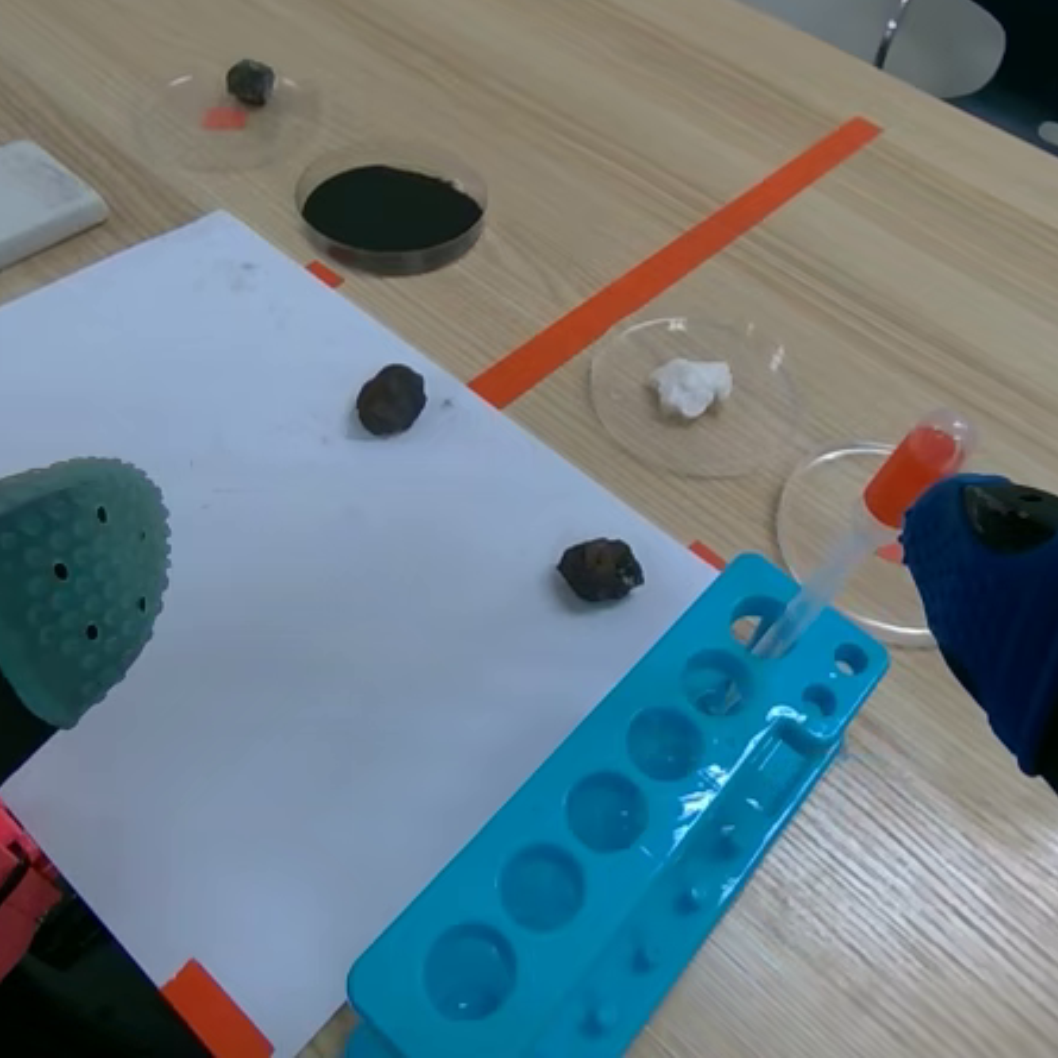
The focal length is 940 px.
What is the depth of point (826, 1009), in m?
0.262
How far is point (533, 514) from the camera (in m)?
0.352
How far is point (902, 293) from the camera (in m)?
0.462
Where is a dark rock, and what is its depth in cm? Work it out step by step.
Pixel: (602, 571)
Edges: (573, 588), (630, 550)
Span in pixels = sqrt((630 - 573)^2 + (588 - 550)^2) = 69 px
True span: about 2.4 cm
Distance from the camera = focal length * true span / span in pixels = 940 * 2.4 / 69 = 32.7 cm
